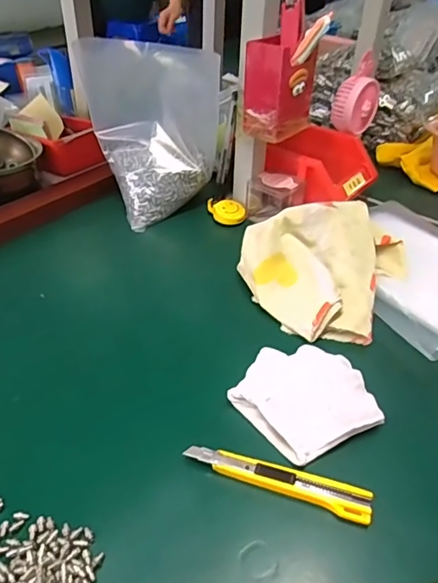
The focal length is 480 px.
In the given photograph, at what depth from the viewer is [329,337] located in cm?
47.4

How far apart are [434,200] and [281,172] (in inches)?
10.47

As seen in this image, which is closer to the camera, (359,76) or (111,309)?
(111,309)

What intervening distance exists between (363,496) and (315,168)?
41.6cm

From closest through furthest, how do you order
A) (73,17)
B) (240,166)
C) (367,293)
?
1. (367,293)
2. (240,166)
3. (73,17)

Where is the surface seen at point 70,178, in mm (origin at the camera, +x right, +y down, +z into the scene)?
(-216, -164, 701)

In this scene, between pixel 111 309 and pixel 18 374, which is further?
pixel 111 309

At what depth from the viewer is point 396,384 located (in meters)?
0.436

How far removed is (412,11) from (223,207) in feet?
4.337

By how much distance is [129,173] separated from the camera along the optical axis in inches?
25.10

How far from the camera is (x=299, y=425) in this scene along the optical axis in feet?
1.227

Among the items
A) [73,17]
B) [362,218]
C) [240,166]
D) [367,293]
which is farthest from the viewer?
[73,17]

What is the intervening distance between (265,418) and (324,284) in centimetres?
16.6

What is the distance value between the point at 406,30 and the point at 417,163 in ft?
3.441

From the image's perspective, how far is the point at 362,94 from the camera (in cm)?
68.2

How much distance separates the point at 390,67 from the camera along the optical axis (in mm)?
806

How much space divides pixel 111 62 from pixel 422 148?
52.4 cm

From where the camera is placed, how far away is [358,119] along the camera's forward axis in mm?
700

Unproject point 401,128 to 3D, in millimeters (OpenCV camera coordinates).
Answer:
(314, -280, 827)

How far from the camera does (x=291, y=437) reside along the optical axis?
1.203ft

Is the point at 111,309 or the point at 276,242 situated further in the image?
the point at 111,309

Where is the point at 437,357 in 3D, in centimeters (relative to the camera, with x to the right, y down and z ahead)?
(20.7, 6.3, 45.4)

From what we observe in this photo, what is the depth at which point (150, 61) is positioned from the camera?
56.5cm
